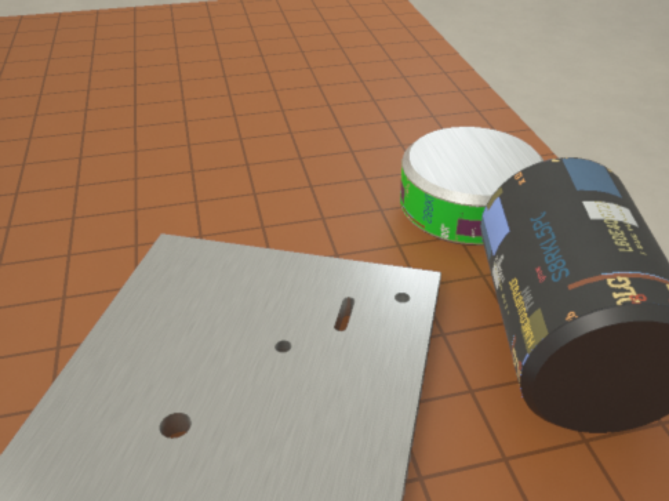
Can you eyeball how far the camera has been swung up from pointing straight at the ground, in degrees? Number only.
52
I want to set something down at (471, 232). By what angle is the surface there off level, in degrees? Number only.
90
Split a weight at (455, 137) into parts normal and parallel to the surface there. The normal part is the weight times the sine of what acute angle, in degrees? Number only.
90
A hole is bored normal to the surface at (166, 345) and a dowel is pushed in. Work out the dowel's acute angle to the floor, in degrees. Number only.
90
